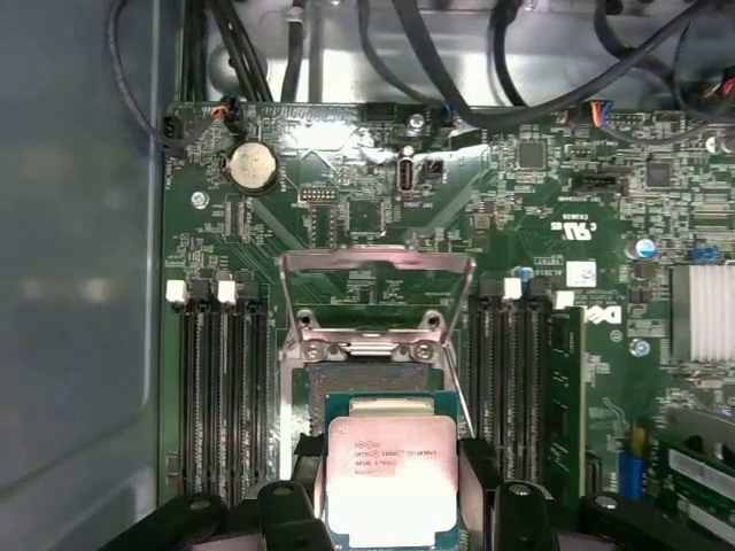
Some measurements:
Is the socket at column 346, row 372 farther from the camera than the cpu at column 393, row 488, or is it the other way around? Tell me briefly.

I'd go with the socket.

The socket at column 346, row 372 is how far from the round coin battery at column 254, row 167? Tell me briefly.

That's roughly 96 mm.

From the camera, how far is the round coin battery at column 254, row 167? Tell me briefly.

That's 194 mm.

Is the point at column 667, row 300 further away from the camera than the point at column 410, row 36?

yes

Determine whether the point at column 517, row 483 or the point at column 86, row 172 is closer to the camera. Tell me briefly.

The point at column 517, row 483 is closer.

How far away from the viewer does the point at column 161, row 115 sit? Tell me briefly.

Maybe 196 mm.

